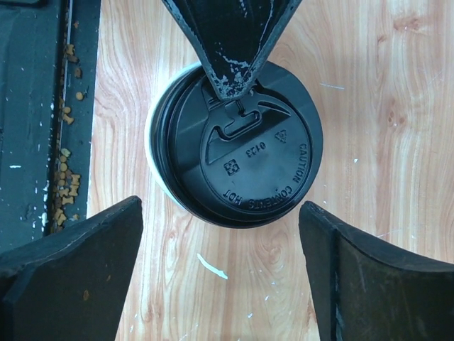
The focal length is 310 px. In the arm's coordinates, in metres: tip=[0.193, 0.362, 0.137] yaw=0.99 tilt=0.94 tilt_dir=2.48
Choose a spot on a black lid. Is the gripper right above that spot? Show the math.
Black lid: pixel (238, 148)
Spot straight below the gripper: (220, 205)
Gap right in the picture ~ 0.009 m
Gap up in the picture ~ 0.028 m
Picture right, in the arm's axes = (cos(yaw), sin(yaw)) = (cos(0.99), sin(0.99)) = (0.549, 0.836)
Picture up, in the arm's axes = (-sin(yaw), cos(yaw)) = (-0.836, 0.549)
Move = gap right * picture right + gap up * picture up = 0.009 * (0.549, 0.836) + 0.028 * (-0.836, 0.549) = (-0.018, 0.023) m
Target = tip + move = (0.193, 0.362) + (-0.018, 0.023) = (0.175, 0.385) m
Length of the move = sqrt((-0.018)**2 + 0.023**2) = 0.029 m
Lined up (within 0.02 m)? 0.029 >= 0.02, so no
